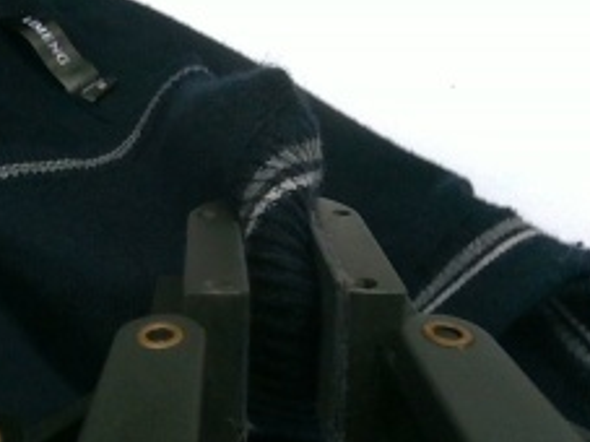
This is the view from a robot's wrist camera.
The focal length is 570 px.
> ok so pixel <466, 357> and pixel <383, 32>, which one is further away from the camera in this shot
pixel <383, 32>
> How far away from the viewer does pixel <300, 3> sit? Use meters. Number only.
0.293
> Need the farther of pixel <198, 276> and pixel <32, 191> from the camera.
pixel <32, 191>
> What's the length of the vector from pixel <84, 128> to pixel <466, 357>? Use meters. Number only.
0.191
